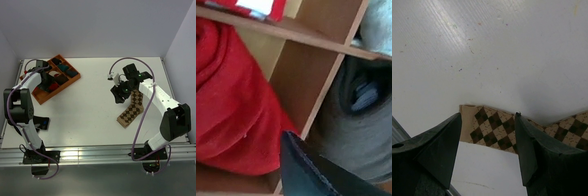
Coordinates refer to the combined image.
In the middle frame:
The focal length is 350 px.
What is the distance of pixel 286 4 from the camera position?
18.6 centimetres

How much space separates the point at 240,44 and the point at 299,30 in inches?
1.17

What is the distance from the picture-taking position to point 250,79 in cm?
15.0

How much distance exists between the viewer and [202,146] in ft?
0.490

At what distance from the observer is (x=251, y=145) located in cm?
16.3

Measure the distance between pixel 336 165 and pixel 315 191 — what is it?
0.057 feet

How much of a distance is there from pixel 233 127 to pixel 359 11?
73mm

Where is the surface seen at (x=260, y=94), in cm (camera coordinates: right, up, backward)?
(-1.5, 0.2, -15.6)

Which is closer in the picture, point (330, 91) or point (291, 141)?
point (291, 141)

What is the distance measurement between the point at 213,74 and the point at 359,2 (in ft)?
0.227

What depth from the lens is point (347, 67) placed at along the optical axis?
0.169 meters

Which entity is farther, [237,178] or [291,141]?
[237,178]

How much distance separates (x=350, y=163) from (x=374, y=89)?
0.046 metres

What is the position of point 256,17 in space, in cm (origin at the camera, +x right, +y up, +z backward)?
(-1.5, 3.1, -13.6)

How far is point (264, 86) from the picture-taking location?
0.159m

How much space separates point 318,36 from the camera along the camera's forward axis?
0.159 meters

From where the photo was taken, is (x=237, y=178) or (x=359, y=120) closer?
(x=359, y=120)

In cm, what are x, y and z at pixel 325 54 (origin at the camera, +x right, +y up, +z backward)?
(1.4, 2.0, -16.7)

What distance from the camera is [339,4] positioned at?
6.46 inches

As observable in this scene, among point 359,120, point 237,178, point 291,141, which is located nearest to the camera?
point 291,141

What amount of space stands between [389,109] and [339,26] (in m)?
0.042

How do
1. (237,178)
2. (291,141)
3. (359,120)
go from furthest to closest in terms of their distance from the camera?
(237,178), (359,120), (291,141)

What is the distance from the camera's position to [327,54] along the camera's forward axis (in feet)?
0.544
